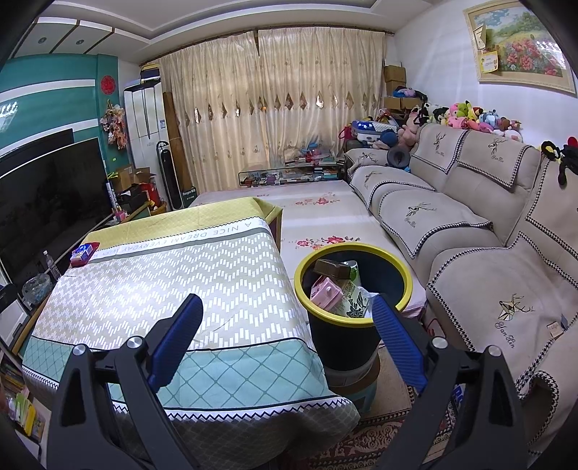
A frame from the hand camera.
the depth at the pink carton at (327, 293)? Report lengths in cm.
It's roughly 37.3 centimetres from the lens.
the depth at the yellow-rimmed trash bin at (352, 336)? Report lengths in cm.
It's roughly 37.4 centimetres from the lens.
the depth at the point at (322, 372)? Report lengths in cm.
It's roughly 24.1 centimetres from the lens.
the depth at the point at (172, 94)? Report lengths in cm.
It's roughly 230.1 centimetres from the lens.
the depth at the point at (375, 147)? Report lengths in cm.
It's roughly 205.7 centimetres from the lens.
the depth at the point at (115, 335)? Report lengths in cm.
It's roughly 25.1 centimetres from the lens.
